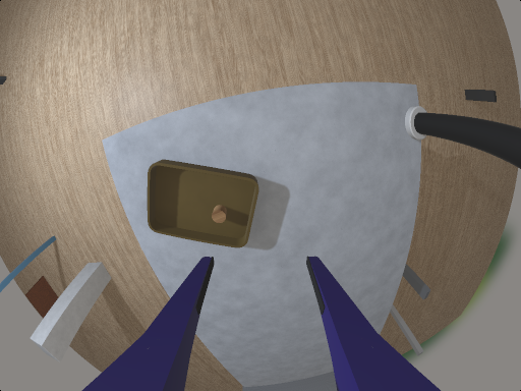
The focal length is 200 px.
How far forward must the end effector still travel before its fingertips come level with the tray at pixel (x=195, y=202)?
312 millimeters
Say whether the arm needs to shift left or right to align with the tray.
left
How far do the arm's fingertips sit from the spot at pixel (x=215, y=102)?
352 millimeters
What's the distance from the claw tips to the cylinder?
318 millimeters
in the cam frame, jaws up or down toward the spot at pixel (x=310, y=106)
up
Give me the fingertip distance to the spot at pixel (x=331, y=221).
408 millimeters
